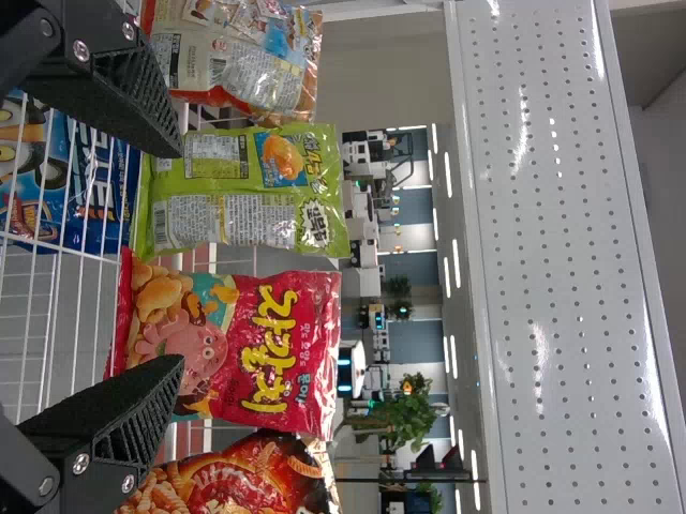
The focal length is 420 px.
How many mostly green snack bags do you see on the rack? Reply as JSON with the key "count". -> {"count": 1}
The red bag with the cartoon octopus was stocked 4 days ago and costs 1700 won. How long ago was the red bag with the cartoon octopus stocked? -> It was stocked 4 days ago.
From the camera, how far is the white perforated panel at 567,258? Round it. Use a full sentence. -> By my estimate, the white perforated panel at 567,258 is 0.45 m from the camera.
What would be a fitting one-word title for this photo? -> Snacks
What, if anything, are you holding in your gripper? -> I'm not holding anything; my gripper's fingers are apart.
